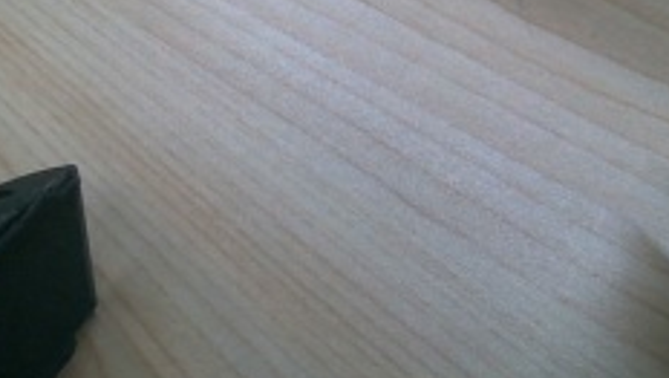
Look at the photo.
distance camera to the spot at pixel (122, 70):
11.5 cm
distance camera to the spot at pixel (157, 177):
10.6 cm
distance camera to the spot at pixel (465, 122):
11.0 cm
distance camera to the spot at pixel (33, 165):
10.8 cm
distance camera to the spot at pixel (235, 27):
11.9 cm
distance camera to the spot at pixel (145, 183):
10.6 cm
